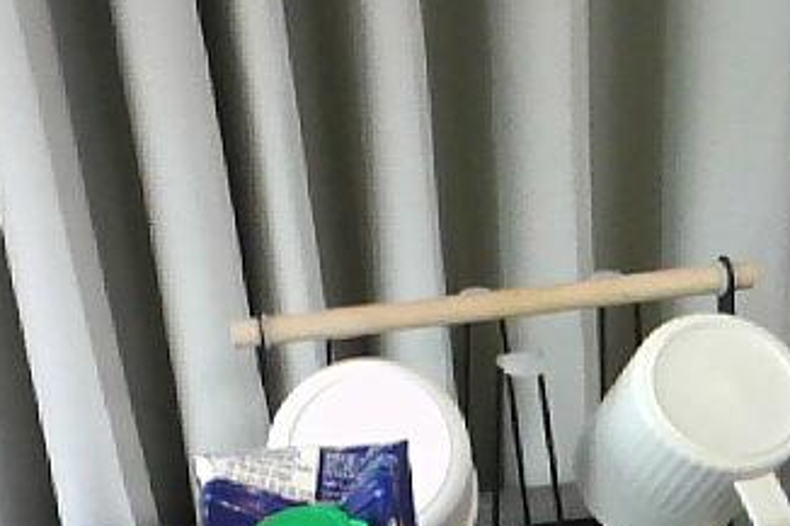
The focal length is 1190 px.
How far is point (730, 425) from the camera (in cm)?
48.2
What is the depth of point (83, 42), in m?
0.652
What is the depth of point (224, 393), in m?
0.695
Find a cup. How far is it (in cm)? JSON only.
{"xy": [708, 408], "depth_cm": 48.5}
